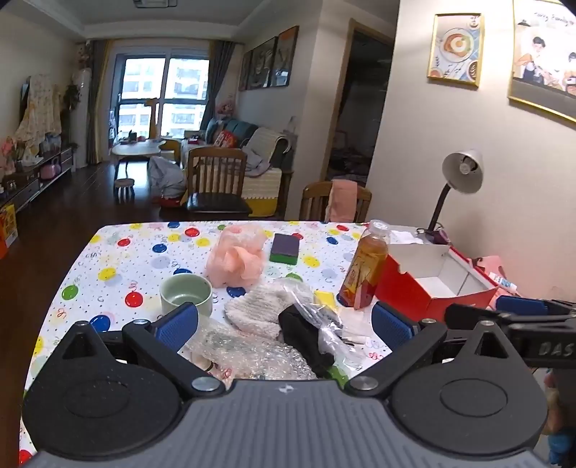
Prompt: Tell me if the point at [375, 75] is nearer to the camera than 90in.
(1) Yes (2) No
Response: (2) No

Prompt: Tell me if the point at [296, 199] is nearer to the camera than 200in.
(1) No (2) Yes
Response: (2) Yes

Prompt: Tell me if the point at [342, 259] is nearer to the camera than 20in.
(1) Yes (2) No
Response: (2) No

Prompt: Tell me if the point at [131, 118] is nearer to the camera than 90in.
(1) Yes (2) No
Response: (2) No

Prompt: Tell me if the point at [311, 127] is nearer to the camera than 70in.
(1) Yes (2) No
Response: (2) No

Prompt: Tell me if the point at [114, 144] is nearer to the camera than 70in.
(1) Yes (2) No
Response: (2) No

